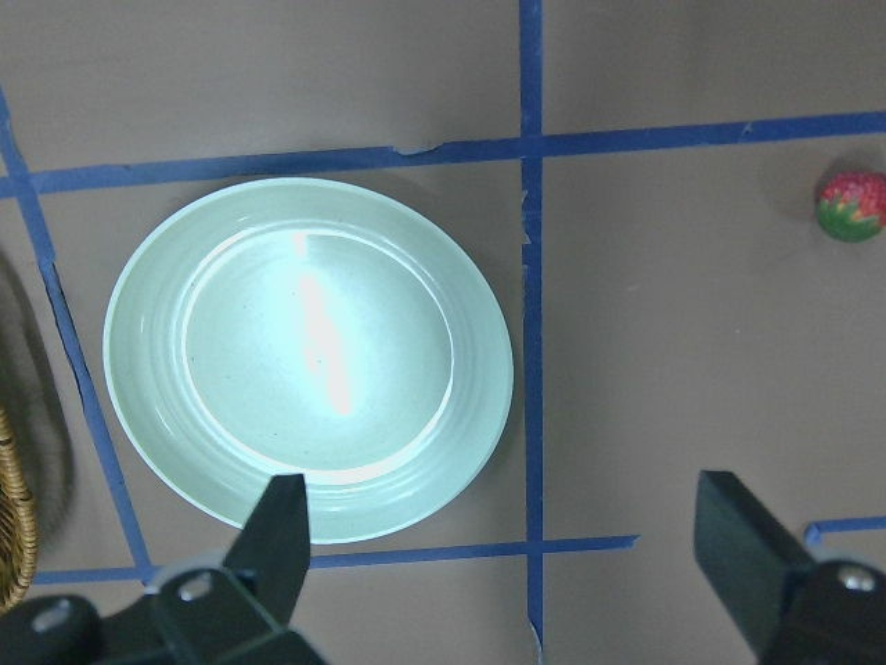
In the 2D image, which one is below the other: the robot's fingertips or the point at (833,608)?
The point at (833,608) appears below the robot's fingertips in the 2D image.
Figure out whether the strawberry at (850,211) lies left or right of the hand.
The answer is right.
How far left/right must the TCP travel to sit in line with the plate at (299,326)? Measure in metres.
0.093 metres to the left, more or less.
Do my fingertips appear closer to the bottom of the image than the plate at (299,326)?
Yes.
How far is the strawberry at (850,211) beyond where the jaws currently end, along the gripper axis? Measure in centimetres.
Around 14.9 centimetres forward.
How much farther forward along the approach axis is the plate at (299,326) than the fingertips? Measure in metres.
0.169 metres in the pointing direction.
